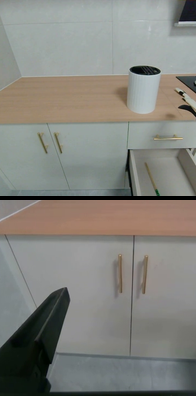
1. Is the surface at (164, 319) more in the foreground than the cabinet doors at pixel (129, 276)?
no
2. Which one is farther, camera-wise: the surface at (177, 237) or the surface at (113, 377)?
surface at (113, 377)
3. Say whether the surface at (158, 285) sits closer to the lens than the surface at (165, 238) does.
no
